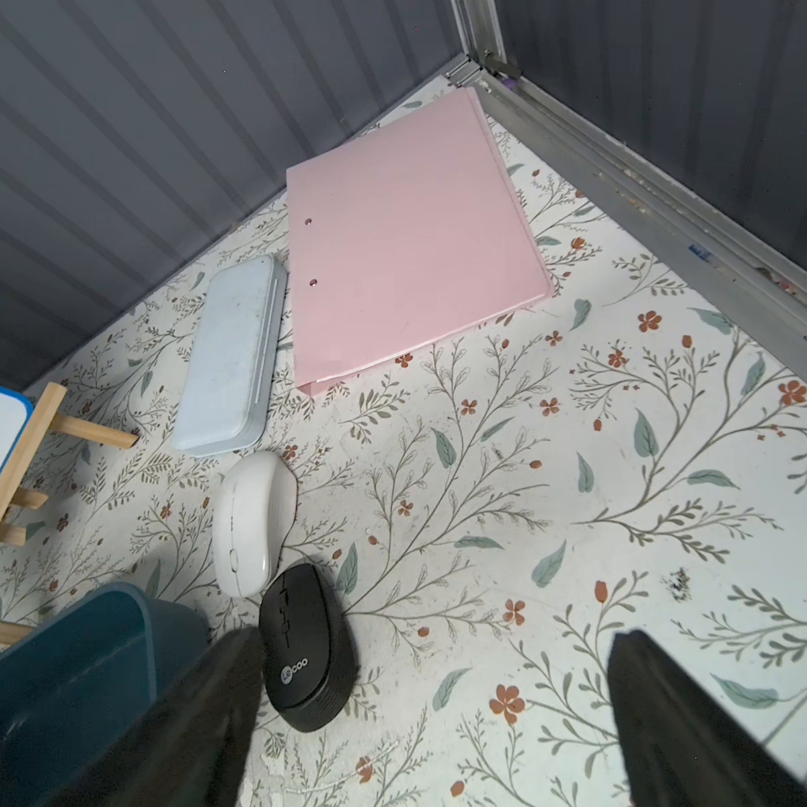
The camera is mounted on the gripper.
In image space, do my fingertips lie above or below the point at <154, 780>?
above
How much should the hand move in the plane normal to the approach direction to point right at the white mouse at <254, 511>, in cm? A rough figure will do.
left 15; down 15
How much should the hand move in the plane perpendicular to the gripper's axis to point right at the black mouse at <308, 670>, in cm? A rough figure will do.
left 8; down 19
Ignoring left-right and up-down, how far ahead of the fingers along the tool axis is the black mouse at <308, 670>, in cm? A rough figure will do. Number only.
12
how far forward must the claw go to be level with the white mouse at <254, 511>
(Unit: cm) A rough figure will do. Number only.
22
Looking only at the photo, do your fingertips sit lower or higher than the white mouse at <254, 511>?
lower
